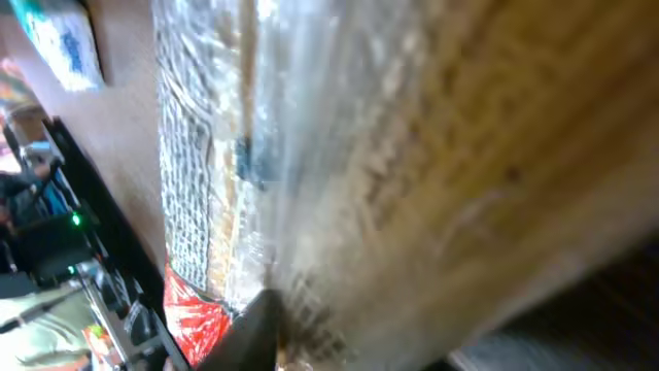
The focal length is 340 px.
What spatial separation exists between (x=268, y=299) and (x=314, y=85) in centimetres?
5.5

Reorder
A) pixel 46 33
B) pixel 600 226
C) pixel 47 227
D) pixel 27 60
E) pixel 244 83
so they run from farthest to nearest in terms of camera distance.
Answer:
pixel 27 60
pixel 47 227
pixel 46 33
pixel 244 83
pixel 600 226

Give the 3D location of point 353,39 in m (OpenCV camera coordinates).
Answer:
(0.006, -0.031, 0.071)

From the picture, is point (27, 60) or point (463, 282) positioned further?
point (27, 60)

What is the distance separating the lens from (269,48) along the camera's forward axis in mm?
90

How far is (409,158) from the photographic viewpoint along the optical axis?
70 mm

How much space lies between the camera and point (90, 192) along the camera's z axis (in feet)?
1.297

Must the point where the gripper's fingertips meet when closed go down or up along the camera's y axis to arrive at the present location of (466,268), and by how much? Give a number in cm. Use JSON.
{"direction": "up", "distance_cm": 1.7}

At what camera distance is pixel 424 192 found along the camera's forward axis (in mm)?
70

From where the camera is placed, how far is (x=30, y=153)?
1882mm

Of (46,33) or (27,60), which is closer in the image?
(46,33)

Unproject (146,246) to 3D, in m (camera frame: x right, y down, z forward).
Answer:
(-0.175, 0.061, 0.324)

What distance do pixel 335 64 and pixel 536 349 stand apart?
7.5cm

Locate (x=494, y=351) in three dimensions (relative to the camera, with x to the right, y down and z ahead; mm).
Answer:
(39, 39, 77)

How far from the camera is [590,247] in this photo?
55 mm

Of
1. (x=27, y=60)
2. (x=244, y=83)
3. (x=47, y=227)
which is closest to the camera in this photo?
(x=244, y=83)

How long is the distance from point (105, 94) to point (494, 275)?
0.919 ft

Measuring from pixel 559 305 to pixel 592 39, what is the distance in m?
0.047

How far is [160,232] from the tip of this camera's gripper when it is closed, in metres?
0.215

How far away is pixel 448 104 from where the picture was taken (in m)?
0.062

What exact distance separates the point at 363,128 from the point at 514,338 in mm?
57

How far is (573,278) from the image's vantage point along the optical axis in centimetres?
5.9

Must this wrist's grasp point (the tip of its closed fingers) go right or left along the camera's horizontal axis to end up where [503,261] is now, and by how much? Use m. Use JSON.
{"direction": "right", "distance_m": 0.034}

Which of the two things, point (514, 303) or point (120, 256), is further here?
point (120, 256)

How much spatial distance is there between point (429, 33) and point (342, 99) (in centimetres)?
2.4

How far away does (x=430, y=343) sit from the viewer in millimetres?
81

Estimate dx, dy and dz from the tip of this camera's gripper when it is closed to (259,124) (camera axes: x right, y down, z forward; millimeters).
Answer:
(-20, -53, 8)
